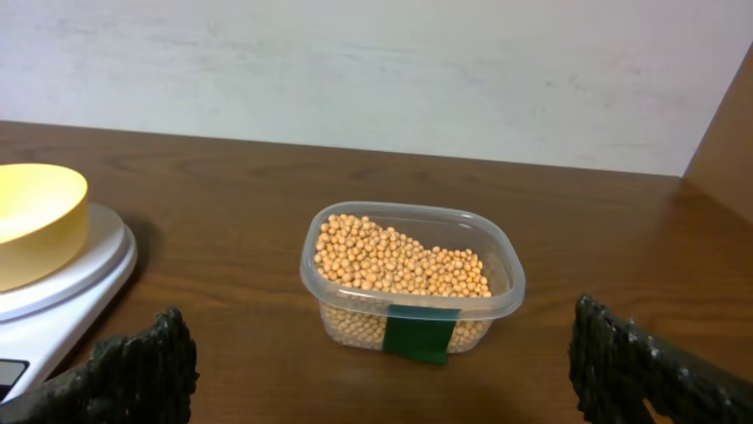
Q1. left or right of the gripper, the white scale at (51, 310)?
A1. The white scale at (51, 310) is positioned to the gripper's left.

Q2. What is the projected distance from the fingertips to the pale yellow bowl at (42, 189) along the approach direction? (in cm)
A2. Only counting the approach direction, the pale yellow bowl at (42, 189) is forward of the fingertip plane by 21.4cm.

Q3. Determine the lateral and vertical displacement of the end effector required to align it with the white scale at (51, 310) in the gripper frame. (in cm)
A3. To center the white scale at (51, 310) on the tool axis, the gripper moves 22.8cm to the left and 10.4cm down.

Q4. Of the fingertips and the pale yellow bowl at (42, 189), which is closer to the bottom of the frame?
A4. The fingertips are nearer the bottom of the frame than the pale yellow bowl at (42, 189).

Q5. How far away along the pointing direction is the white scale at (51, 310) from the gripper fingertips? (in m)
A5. The approach-axis offset between the TCP and the white scale at (51, 310) is 0.140m.

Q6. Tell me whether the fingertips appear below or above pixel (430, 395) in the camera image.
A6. The fingertips appear above pixel (430, 395) in the camera image.

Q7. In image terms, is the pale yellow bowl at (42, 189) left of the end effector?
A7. Yes.

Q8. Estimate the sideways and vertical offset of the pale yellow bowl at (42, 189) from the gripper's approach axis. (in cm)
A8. Aligning the claw with the pale yellow bowl at (42, 189) in the end effector's frame takes 27.1cm to the left and 4.1cm down.

